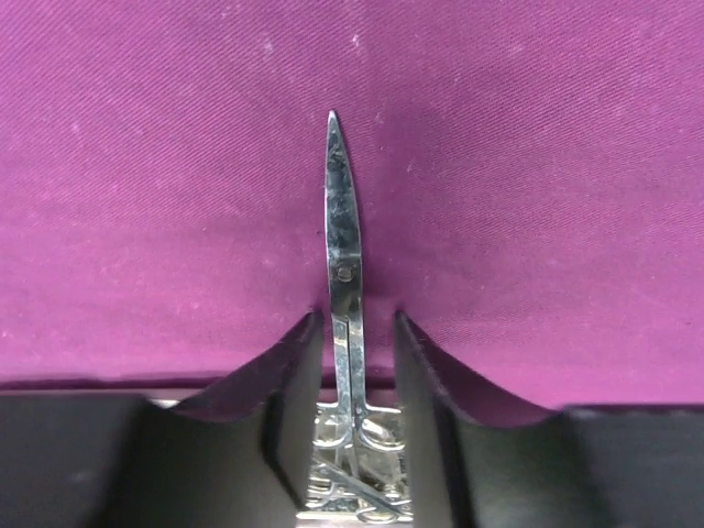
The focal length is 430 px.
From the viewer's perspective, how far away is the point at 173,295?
0.147 m

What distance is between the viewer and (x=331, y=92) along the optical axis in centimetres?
9.5

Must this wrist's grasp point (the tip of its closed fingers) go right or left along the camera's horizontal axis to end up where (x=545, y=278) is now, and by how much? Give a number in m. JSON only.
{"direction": "right", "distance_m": 0.057}

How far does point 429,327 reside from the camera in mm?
150

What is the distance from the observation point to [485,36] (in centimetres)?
8.6

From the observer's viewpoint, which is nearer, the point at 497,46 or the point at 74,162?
the point at 497,46

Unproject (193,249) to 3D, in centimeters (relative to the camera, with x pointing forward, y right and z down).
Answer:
(13.2, -5.1, -0.7)

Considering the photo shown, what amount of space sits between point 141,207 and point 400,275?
0.078m

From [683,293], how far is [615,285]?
21 millimetres

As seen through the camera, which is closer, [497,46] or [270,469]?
[270,469]

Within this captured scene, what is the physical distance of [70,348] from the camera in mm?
174

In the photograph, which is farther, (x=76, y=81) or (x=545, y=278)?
(x=545, y=278)

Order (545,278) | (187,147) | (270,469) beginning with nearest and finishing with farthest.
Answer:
(270,469) → (187,147) → (545,278)

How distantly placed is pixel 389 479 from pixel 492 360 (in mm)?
106

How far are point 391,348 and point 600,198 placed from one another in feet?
0.273

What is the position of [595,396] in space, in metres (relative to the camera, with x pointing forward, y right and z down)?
(0.174, 0.095, 0.051)

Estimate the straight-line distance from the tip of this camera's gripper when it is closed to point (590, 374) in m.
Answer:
0.093

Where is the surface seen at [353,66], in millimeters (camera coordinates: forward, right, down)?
(91, -1, -43)

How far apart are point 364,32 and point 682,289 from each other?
0.389 feet

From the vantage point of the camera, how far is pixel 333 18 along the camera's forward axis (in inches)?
3.35

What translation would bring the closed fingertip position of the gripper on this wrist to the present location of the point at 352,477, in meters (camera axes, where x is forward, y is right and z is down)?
(0.078, -0.003, 0.092)

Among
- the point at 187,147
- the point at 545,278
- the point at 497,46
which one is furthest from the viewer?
the point at 545,278

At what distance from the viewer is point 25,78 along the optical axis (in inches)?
3.85

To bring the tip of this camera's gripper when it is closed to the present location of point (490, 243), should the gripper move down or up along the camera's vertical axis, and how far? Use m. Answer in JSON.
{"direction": "up", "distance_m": 0.026}

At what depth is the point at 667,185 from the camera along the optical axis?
0.106m

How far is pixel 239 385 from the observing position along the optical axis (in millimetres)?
84

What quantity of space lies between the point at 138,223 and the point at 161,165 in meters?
0.024
